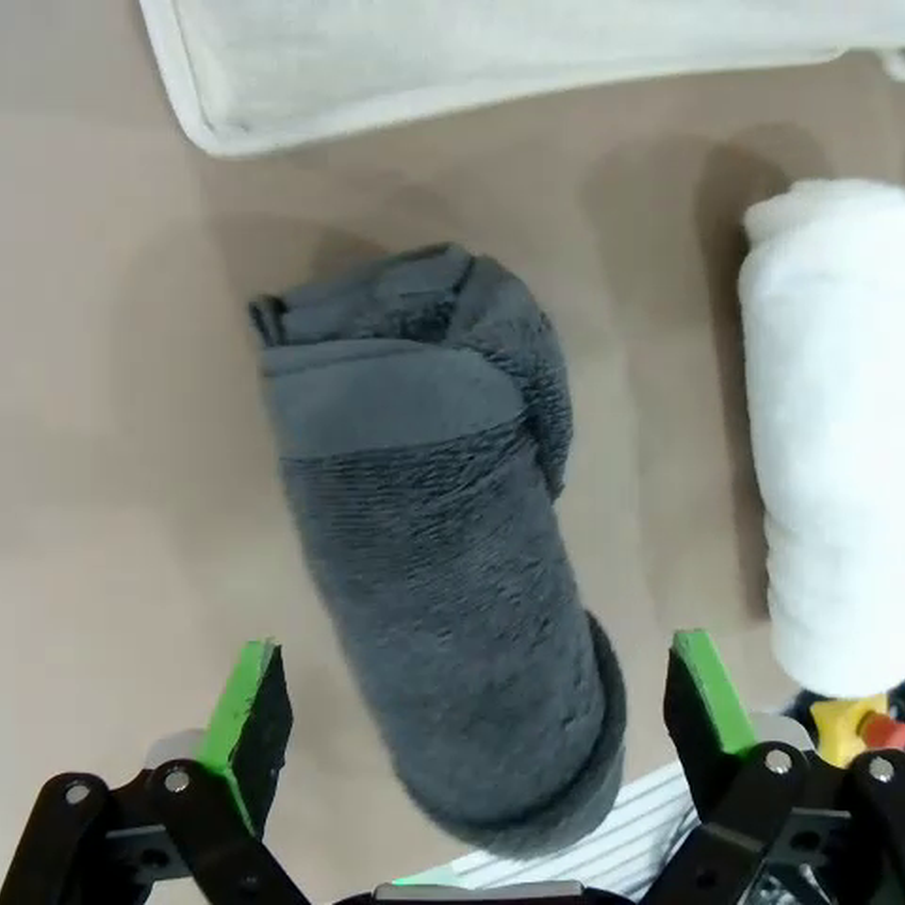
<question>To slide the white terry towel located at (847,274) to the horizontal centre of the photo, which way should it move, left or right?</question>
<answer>Left</answer>
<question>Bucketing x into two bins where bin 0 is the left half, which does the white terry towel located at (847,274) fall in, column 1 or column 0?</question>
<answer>Column 1</answer>
